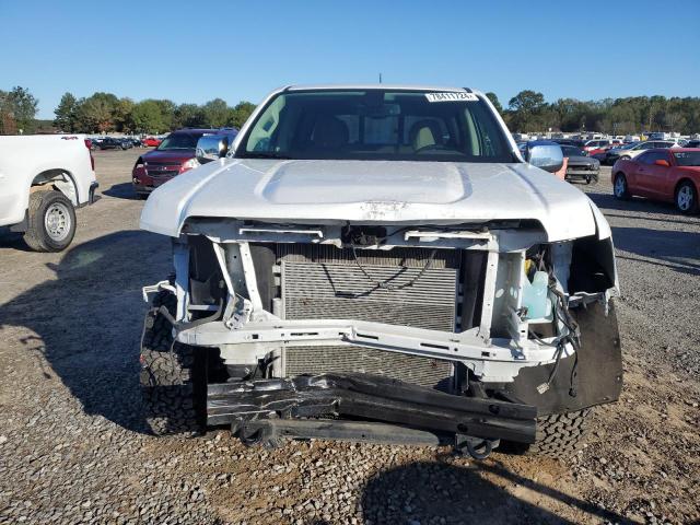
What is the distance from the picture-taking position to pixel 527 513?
271cm

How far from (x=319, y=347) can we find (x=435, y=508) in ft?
3.16

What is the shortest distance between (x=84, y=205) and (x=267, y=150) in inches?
256

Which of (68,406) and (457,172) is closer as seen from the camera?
(457,172)

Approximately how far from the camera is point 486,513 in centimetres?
270

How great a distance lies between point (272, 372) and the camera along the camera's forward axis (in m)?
2.78

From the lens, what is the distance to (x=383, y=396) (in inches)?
102

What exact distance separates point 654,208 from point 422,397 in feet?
46.1

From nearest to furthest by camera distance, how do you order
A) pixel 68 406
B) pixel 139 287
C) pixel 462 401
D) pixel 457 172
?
pixel 462 401, pixel 457 172, pixel 68 406, pixel 139 287

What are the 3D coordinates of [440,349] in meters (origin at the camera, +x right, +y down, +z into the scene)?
(0.40, 0.38, 2.48)

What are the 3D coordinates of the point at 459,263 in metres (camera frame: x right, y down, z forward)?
(0.49, 0.00, 2.53)

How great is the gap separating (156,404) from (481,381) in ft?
5.47

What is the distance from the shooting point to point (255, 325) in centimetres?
256

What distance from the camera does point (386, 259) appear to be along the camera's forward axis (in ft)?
8.32

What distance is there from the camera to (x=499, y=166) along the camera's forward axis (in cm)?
337

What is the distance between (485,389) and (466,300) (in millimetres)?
468

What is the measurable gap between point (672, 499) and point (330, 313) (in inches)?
76.0

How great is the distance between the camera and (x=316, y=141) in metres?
3.82

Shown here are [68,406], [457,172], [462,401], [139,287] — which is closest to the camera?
[462,401]

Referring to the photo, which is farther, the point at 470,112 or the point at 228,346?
the point at 470,112

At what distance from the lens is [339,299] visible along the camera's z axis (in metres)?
2.60

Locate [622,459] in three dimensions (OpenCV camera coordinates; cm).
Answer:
(151, 109, 314)

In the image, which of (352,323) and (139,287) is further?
(139,287)
